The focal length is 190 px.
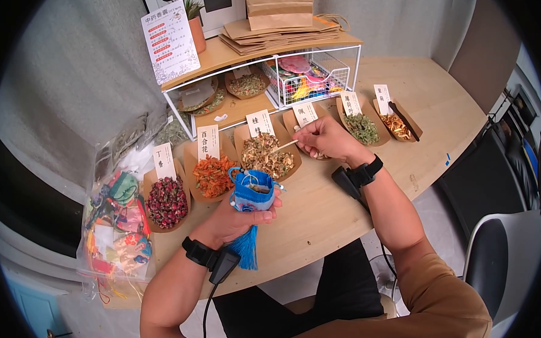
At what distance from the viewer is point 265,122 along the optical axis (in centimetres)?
44.0

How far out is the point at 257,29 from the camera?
1.128ft

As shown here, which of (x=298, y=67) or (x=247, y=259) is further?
(x=298, y=67)

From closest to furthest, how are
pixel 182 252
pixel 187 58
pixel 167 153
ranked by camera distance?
pixel 182 252 < pixel 187 58 < pixel 167 153

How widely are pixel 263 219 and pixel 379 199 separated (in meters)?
0.206

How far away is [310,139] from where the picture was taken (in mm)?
338

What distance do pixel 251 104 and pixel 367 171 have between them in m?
0.343

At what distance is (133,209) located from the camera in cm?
35.6

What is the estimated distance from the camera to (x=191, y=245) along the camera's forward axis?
0.275 meters

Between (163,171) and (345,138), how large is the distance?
404mm

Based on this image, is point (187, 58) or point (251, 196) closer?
point (251, 196)

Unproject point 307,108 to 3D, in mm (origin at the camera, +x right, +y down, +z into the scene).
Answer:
(95, -156, 458)

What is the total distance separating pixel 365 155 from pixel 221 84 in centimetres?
48.1

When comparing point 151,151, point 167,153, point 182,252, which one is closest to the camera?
point 182,252

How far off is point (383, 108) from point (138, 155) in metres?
0.735

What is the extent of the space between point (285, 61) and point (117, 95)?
540mm

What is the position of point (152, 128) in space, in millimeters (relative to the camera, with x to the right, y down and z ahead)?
(-325, -112, 430)

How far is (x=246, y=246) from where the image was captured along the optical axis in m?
0.327

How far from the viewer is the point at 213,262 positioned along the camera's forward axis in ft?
0.923

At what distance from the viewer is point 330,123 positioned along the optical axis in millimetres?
316

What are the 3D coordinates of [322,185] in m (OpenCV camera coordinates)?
(0.111, 0.034, 0.384)

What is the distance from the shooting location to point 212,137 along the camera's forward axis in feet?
1.409

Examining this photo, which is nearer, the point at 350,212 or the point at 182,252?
the point at 182,252
